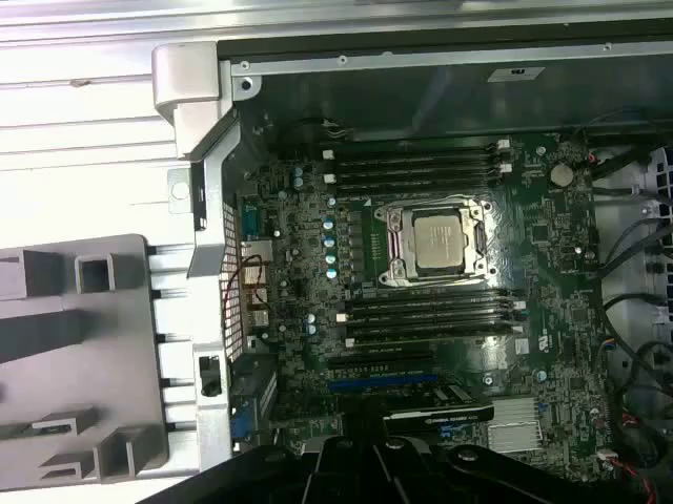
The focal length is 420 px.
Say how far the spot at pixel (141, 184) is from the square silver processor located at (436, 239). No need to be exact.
Around 27 cm.
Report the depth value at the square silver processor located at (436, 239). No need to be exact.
Approximately 35 cm.
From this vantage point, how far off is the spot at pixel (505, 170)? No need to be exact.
I'd estimate 34 cm.
